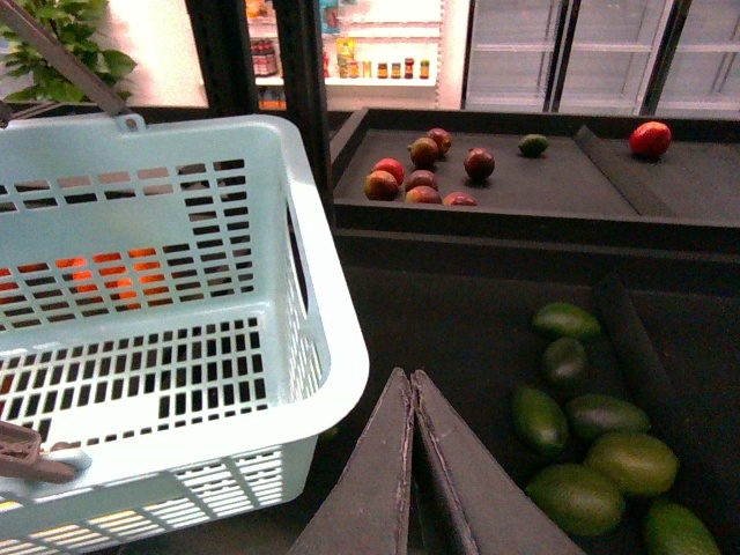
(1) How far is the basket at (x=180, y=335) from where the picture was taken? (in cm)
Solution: 46.1 cm
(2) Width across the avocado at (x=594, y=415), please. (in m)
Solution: 0.042 m
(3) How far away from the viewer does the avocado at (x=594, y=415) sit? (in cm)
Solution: 52.9 cm
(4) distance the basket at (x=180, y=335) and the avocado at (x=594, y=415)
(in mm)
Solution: 466 mm
